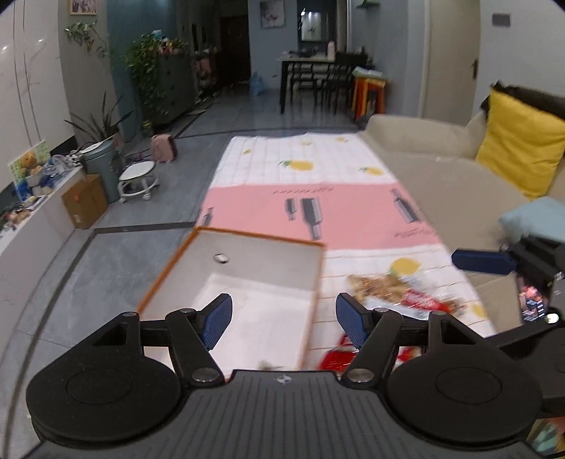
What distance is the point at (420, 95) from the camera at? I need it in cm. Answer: I'd say 206.7 cm.
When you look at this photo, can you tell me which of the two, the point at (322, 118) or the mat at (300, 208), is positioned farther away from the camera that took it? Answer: The point at (322, 118) is more distant.
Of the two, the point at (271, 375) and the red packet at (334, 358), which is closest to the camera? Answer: The point at (271, 375) sits closer.
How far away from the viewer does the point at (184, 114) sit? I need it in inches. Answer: Looks like 131.9 in.
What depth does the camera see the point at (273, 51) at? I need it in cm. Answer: It's 393.6 cm away.
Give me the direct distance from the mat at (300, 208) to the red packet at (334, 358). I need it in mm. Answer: They're about 375 mm apart.
